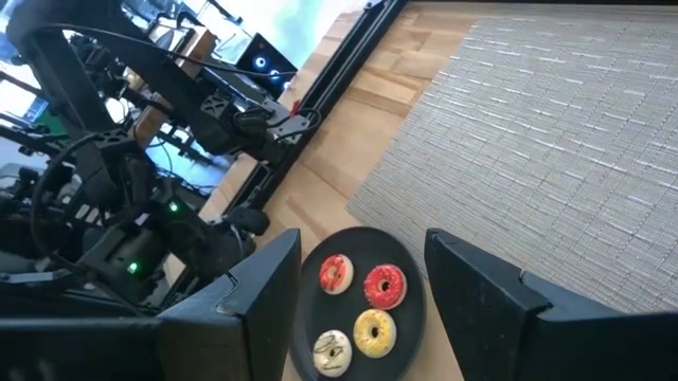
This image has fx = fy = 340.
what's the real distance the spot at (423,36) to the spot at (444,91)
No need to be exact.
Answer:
13 centimetres
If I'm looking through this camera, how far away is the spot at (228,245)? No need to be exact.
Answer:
43 centimetres
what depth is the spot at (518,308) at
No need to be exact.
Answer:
6 centimetres
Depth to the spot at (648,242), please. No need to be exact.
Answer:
27 centimetres
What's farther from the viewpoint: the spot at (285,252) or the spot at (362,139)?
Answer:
the spot at (362,139)
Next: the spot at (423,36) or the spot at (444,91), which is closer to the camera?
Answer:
the spot at (444,91)
